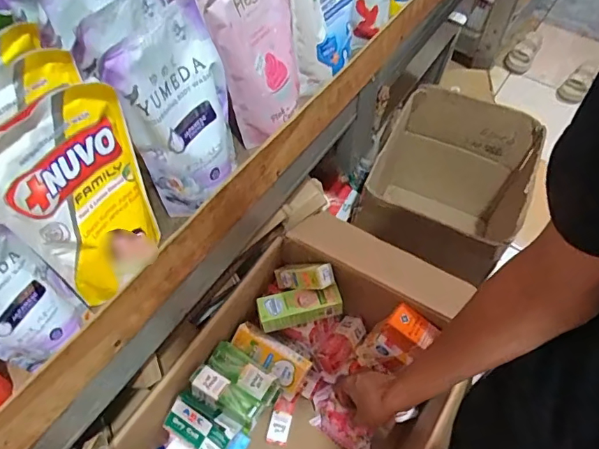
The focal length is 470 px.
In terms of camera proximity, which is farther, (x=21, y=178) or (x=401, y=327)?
(x=401, y=327)

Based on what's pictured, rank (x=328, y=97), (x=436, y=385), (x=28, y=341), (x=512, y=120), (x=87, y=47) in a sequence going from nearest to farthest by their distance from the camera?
(x=28, y=341), (x=87, y=47), (x=436, y=385), (x=328, y=97), (x=512, y=120)

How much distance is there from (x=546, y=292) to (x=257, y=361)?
397 mm

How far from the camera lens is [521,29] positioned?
2039 millimetres

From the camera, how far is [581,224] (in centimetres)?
34.6

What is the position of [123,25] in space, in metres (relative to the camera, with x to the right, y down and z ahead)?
(-0.166, -0.187, 0.459)

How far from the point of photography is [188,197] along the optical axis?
51.8 cm

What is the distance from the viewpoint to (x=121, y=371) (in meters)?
0.515

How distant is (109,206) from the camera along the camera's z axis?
0.419 metres

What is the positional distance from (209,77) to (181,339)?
0.358 m

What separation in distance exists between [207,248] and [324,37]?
1.009ft

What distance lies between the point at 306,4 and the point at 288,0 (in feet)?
0.072

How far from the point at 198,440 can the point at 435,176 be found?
3.046ft

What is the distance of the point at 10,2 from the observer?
473 mm

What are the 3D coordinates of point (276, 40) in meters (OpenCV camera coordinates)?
(-0.026, -0.209, 0.555)

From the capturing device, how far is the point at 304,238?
2.442 ft

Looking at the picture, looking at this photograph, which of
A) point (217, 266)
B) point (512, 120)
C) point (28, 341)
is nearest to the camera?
point (28, 341)

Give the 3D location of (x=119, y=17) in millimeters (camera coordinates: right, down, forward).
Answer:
(-169, -193, 458)

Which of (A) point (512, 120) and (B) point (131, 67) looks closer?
(B) point (131, 67)

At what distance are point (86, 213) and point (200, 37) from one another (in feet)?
0.679

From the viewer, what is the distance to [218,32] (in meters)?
0.489

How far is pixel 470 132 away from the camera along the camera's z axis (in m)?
1.065

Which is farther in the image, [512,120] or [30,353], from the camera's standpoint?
[512,120]
